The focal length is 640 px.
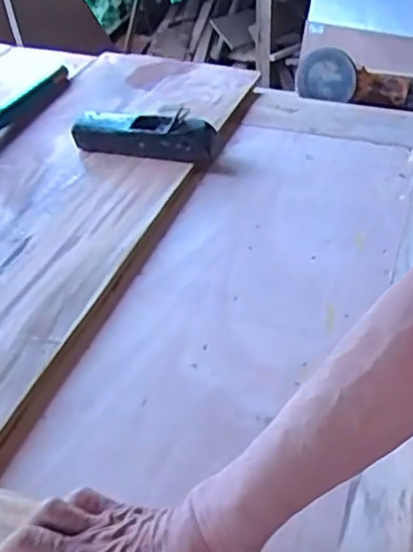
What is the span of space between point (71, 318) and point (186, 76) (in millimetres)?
625

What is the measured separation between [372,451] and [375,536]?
9.9cm

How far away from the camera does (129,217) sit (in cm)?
82.4

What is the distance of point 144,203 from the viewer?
2.789ft

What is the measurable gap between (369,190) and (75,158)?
412mm

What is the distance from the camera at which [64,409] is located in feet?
1.93

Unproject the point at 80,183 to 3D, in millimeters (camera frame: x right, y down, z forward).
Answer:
(-166, -122, 881)

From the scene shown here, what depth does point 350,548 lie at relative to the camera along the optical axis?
0.48 metres

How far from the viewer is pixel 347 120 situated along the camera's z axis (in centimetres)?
103.7

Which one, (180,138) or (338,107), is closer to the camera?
(180,138)

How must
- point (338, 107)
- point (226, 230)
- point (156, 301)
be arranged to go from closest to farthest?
point (156, 301)
point (226, 230)
point (338, 107)

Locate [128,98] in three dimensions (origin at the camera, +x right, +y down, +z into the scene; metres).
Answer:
(-0.127, -0.293, 1.100)

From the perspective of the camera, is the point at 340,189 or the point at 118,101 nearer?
the point at 340,189

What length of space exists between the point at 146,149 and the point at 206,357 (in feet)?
1.25

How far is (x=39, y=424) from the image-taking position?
576 mm

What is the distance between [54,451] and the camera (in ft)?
1.80

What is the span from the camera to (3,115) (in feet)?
3.23

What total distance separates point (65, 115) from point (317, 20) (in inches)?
72.32

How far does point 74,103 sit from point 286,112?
34.5 cm

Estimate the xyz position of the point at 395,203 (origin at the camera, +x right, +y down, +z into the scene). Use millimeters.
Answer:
(254, -97, 851)

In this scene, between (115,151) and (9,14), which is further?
(9,14)

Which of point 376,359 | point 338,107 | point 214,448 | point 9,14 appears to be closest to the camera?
point 376,359

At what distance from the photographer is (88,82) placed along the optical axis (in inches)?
45.11
